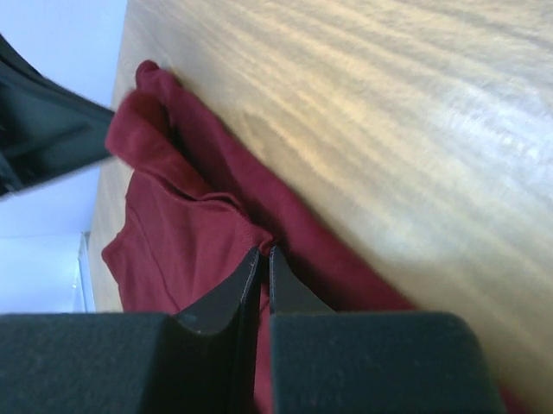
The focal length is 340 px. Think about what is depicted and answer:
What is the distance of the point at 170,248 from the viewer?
246 mm

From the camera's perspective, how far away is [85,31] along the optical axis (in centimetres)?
46.4

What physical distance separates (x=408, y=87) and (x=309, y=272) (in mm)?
74

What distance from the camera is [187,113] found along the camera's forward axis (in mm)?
228

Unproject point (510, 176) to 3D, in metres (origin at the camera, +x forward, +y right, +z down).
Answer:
(0.085, 0.059, -0.008)

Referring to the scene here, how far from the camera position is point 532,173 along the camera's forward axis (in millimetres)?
81

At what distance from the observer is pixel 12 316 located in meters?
0.035

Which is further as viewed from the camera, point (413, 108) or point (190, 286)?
point (190, 286)

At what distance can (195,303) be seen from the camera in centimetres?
8.7

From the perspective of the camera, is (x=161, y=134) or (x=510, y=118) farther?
(x=161, y=134)

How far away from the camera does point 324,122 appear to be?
0.455ft

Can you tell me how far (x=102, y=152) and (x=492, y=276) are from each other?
0.217 m

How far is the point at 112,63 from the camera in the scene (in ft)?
1.653

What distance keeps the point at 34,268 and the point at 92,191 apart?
231 mm

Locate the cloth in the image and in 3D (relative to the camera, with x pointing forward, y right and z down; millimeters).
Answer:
(216, 251), at (193, -35, 24)

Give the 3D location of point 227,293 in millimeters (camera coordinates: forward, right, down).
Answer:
(93, -14, 23)

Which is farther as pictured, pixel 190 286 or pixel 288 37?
pixel 190 286

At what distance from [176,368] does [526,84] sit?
0.099 metres
